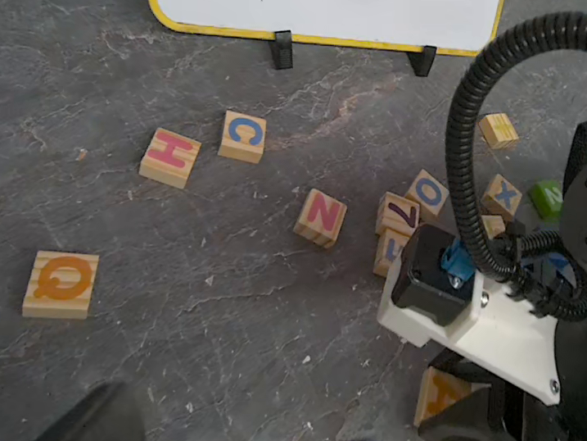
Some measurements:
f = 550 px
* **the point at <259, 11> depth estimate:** 43.5 centimeters.
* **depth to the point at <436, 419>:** 33.1 centimeters.
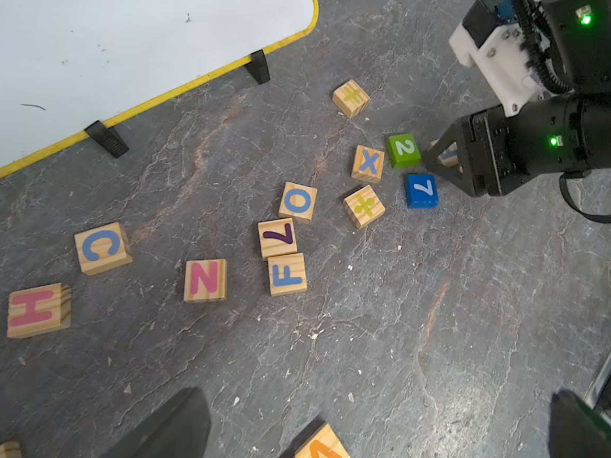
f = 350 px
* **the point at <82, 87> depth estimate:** 31.3 centimeters.
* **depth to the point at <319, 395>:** 29.5 centimeters.
